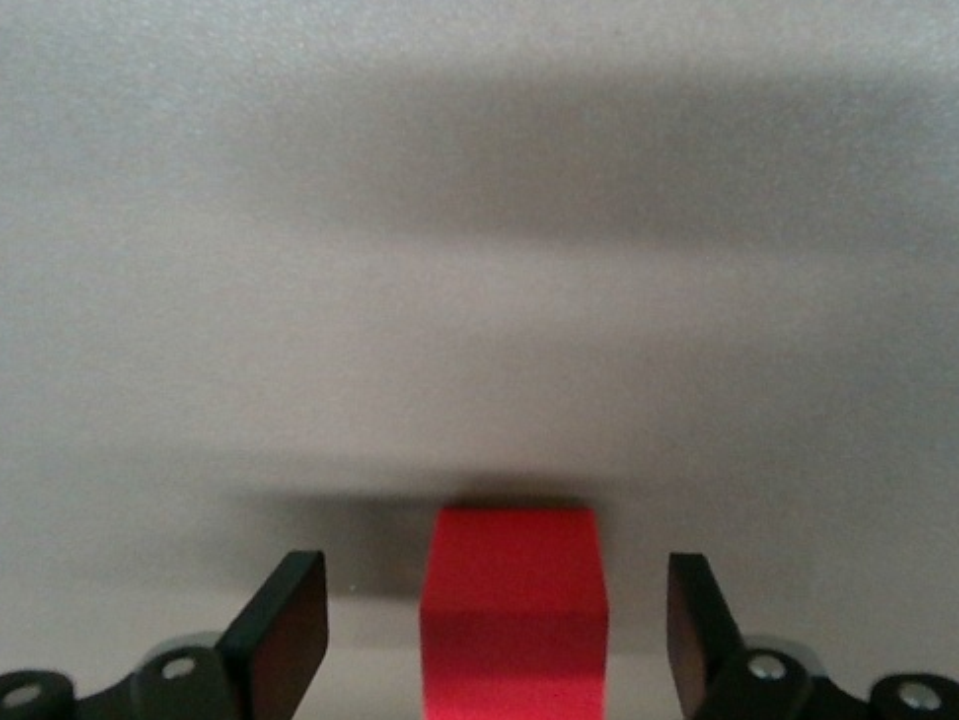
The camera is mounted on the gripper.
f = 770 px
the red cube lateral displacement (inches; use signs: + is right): 0.2
